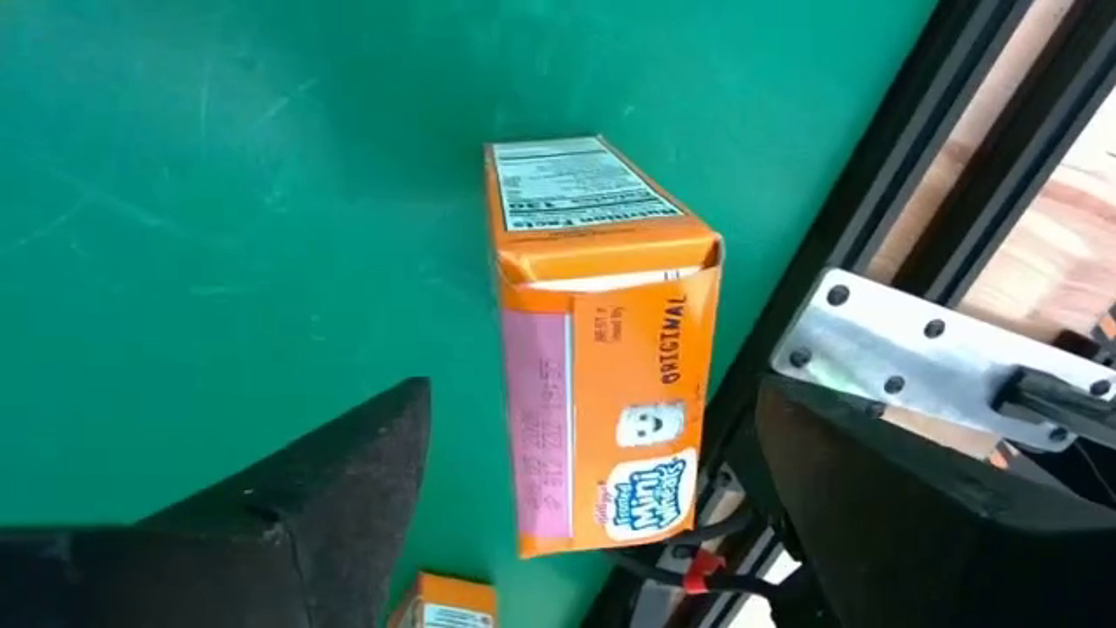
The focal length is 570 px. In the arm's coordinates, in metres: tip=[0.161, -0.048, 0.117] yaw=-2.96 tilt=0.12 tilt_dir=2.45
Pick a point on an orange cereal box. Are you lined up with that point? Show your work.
Orange cereal box: pixel (602, 349)
Going straight down, the gripper lands at: (609, 405)
Gap right in the picture ≈ -0.003 m
Gap up in the picture ≈ 0.014 m
Picture right, in the arm's axes = (cos(yaw), sin(yaw)) = (cos(-2.96), sin(-2.96)) = (-0.984, -0.181)
Picture up, in the arm's axes = (-sin(yaw), cos(yaw)) = (0.181, -0.984)
Move = gap right × picture right + gap up × picture up = -0.003 × (-0.984, -0.181) + 0.014 × (0.181, -0.984) = (0.005, -0.013) m
Goal = tip + move = (0.161, -0.048) + (0.005, -0.013) = (0.166, -0.061) m
Length of the move = √(0.005² + (-0.013)²) = 0.014 m
Lined up (within 0.02 m)? 0.014 < 0.02, so yes
